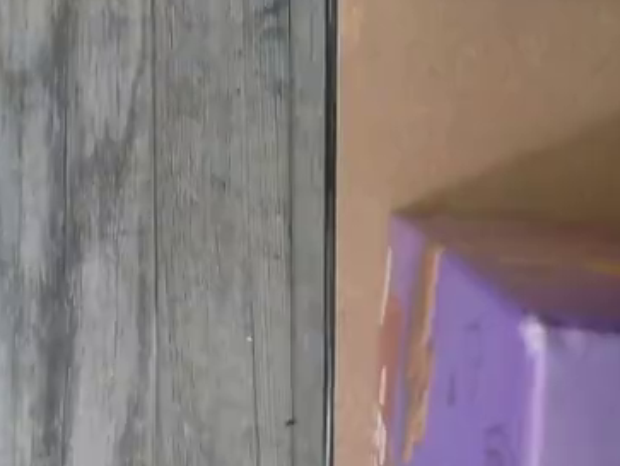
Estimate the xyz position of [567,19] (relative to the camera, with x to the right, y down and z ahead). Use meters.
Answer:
(0.071, -0.059, 0.281)

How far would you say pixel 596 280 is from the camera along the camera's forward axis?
0.12m

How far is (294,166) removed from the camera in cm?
35.6

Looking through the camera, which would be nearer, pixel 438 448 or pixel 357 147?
pixel 438 448

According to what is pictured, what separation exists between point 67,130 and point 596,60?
0.18 meters

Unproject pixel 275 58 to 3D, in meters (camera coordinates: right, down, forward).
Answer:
(-0.012, -0.060, 0.354)

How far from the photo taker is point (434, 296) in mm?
159

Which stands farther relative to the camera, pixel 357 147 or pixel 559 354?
pixel 357 147

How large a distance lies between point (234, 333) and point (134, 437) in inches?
1.99

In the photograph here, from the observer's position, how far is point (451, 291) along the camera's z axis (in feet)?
0.46

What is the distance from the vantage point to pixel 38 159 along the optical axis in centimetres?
35.7

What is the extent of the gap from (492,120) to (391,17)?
0.04m

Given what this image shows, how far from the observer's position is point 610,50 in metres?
0.28

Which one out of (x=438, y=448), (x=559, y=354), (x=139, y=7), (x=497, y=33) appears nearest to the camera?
(x=559, y=354)

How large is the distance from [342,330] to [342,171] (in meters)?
0.04

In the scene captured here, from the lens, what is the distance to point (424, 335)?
167 millimetres

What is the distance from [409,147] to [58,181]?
0.14 metres

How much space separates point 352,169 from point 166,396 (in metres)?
0.12

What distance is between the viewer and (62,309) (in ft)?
1.19

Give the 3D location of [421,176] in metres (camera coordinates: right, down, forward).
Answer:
(0.031, -0.016, 0.287)

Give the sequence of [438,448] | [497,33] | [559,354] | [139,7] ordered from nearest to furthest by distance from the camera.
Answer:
[559,354]
[438,448]
[497,33]
[139,7]

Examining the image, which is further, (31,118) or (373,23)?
(31,118)

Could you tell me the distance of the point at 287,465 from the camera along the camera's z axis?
0.36 metres
